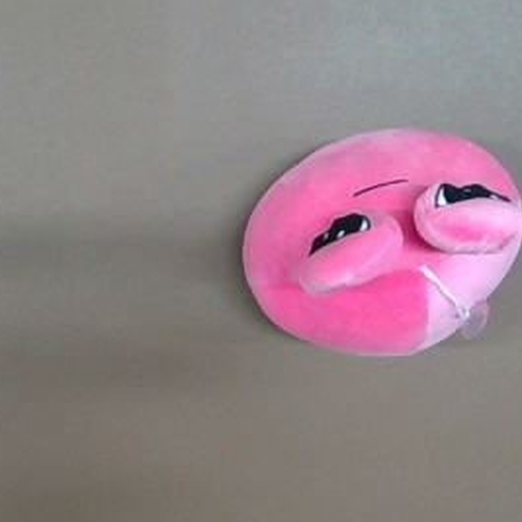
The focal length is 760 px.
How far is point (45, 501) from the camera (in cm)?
67.1
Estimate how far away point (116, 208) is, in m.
0.612
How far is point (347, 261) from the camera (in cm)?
40.9
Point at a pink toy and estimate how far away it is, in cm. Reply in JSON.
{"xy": [380, 247], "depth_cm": 40.7}
